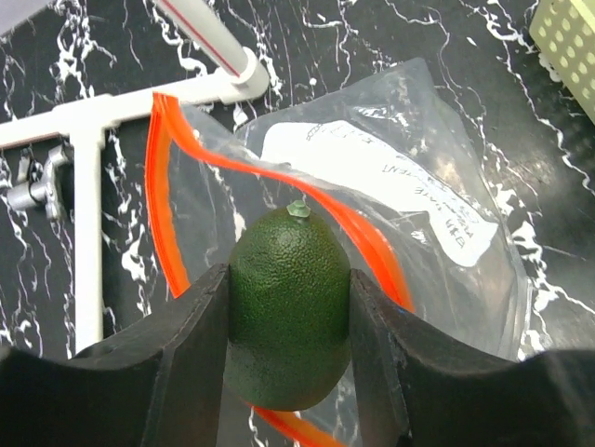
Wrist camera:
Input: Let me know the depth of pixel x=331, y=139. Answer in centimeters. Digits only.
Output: 36.6
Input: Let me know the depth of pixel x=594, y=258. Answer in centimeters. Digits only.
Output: 30.7
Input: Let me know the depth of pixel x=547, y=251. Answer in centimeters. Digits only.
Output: 31.7
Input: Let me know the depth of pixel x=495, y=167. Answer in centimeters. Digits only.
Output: 33.3
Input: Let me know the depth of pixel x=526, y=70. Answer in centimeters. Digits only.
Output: 33.4
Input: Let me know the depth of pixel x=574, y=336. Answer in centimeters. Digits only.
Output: 30.6
